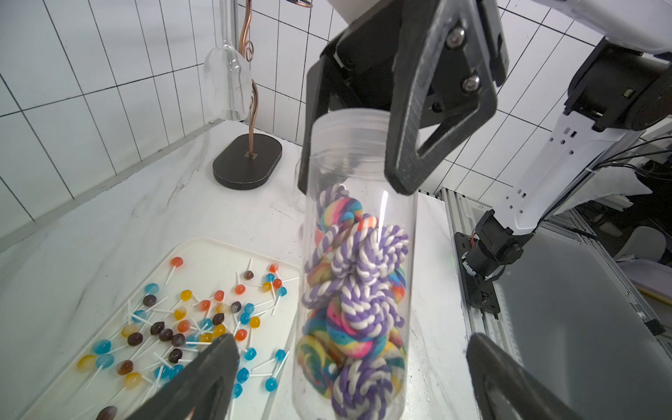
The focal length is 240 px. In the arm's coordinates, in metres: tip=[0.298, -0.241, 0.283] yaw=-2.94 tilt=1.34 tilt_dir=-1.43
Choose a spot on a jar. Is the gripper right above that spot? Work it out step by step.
Jar: at (353, 322)
Going straight down, the gripper lands at: (348, 344)
Error right in the picture ≈ -0.002 m
Error up in the picture ≈ 0.001 m
Picture right, in the arm's axes = (cos(yaw), sin(yaw)) = (cos(-2.94), sin(-2.94)) = (-0.980, -0.200)
Picture up, in the arm's axes = (-sin(yaw), cos(yaw)) = (0.200, -0.980)
Move = error right · picture right + error up · picture up = -0.002 · (-0.980, -0.200) + 0.001 · (0.200, -0.980) = (0.002, -0.001) m
Target = tip + move = (0.298, -0.241) + (0.002, -0.001) = (0.300, -0.242) m
Length of the move = √(0.002² + (-0.001)²) = 0.002 m
Lined up (within 0.02 m)? 0.002 < 0.02, so yes
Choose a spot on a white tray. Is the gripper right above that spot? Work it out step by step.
White tray: at (213, 260)
Going straight down, the gripper lands at: (348, 344)
Error right in the picture ≈ -0.161 m
Error up in the picture ≈ 0.203 m
Picture right, in the arm's axes = (cos(yaw), sin(yaw)) = (cos(-2.94), sin(-2.94)) = (-0.980, -0.200)
Picture up, in the arm's axes = (-sin(yaw), cos(yaw)) = (0.200, -0.980)
Move = error right · picture right + error up · picture up = -0.161 · (-0.980, -0.200) + 0.203 · (0.200, -0.980) = (0.198, -0.167) m
Target = tip + move = (0.298, -0.241) + (0.198, -0.167) = (0.496, -0.408) m
Length of the move = √(0.198² + (-0.167)²) = 0.259 m
Lined up (within 0.02 m)? 0.259 ≥ 0.02, so no
